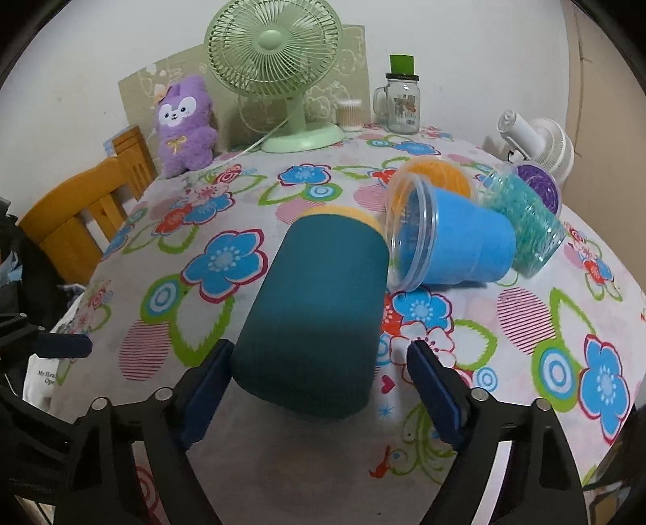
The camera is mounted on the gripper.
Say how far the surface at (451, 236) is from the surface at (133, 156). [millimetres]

Approximately 628 mm.

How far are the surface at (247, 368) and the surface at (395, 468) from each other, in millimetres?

Close to 87 mm.

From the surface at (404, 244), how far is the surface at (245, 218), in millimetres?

Estimated: 172 mm.

